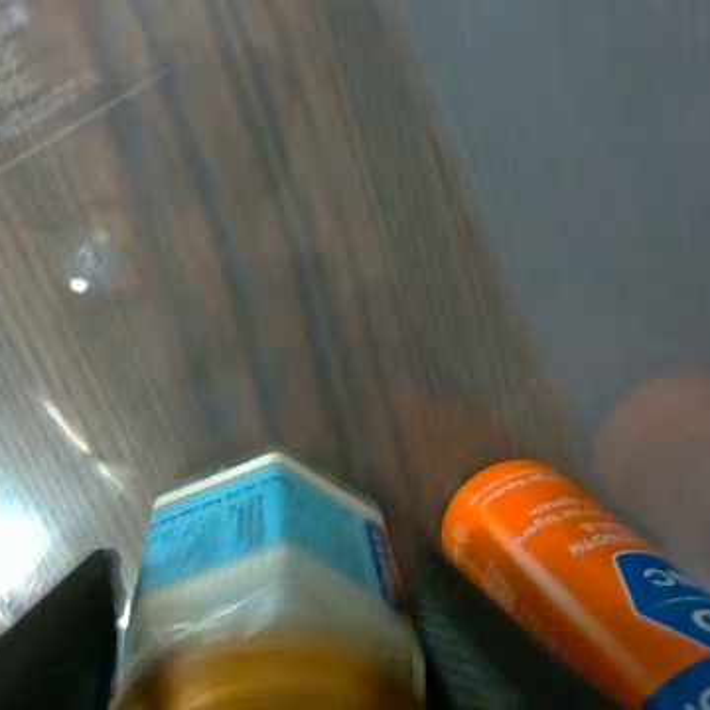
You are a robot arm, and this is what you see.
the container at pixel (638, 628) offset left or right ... right 5 centimetres
